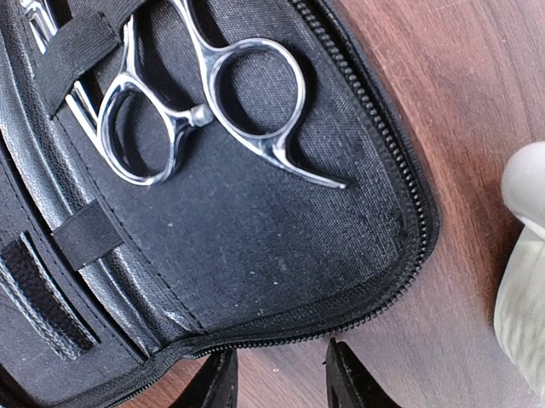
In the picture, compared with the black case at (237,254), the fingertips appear lower.
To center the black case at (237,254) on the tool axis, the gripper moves 1.3 centimetres to the left and 4.0 centimetres up.
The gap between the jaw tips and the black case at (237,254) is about 4.3 centimetres.
